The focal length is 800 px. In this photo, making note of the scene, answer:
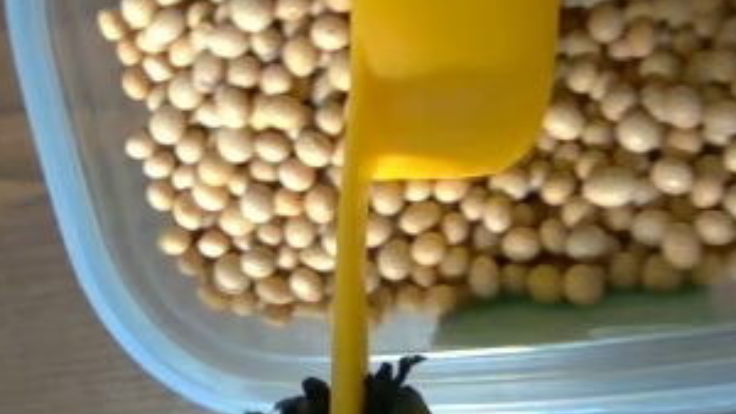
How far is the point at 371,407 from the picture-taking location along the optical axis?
0.281 feet

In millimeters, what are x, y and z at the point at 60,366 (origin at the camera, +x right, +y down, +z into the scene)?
(-98, 51, 251)

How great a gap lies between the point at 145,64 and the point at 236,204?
3.2 centimetres

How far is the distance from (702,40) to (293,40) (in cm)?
7.2

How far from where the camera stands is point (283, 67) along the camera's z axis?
0.485 feet

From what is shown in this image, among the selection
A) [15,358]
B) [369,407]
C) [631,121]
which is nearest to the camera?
[369,407]

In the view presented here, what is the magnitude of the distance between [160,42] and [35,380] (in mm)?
154

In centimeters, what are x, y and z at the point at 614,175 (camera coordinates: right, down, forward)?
(4.2, -0.6, 13.9)

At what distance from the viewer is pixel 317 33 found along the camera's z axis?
0.475 feet

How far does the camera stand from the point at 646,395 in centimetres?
12.8

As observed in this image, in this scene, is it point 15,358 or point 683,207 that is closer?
point 683,207

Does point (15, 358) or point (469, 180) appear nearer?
point (469, 180)

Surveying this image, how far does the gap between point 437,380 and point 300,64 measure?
62 mm

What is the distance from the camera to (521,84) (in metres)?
0.118

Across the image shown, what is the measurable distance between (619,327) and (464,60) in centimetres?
5.3

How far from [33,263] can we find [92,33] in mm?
122

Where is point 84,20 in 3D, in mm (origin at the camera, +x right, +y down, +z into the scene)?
(-53, -35, 145)

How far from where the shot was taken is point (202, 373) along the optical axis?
0.149 m

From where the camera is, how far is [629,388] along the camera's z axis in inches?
5.05

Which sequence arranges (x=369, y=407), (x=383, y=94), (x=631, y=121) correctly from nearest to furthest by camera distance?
1. (x=369, y=407)
2. (x=383, y=94)
3. (x=631, y=121)

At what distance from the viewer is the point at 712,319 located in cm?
13.0

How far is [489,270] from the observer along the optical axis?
0.148 metres
